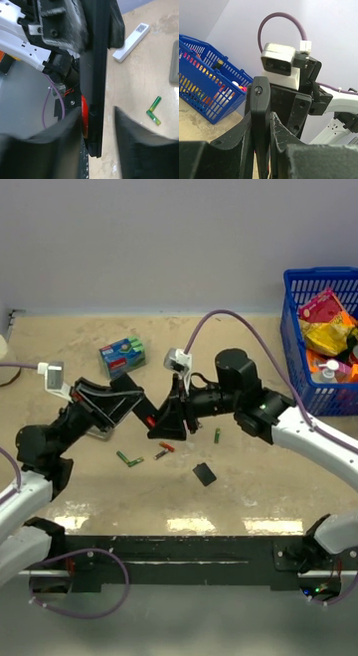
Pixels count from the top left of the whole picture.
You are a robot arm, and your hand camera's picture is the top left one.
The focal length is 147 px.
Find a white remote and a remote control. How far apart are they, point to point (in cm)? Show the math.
White remote: at (131, 37), depth ≈ 47.3 cm
Remote control: at (96, 74), depth ≈ 8.7 cm
Difference in the image plane ≈ 19.7 cm
Depth difference = 47.3 − 8.7 = 38.6 cm
Straight-line distance = √(difference in the image plane² + depth difference²) = √(19.7² + 38.6²) = 43.3 cm
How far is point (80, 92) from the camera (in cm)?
48.3
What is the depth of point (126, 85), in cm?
43.5
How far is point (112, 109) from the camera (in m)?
0.42
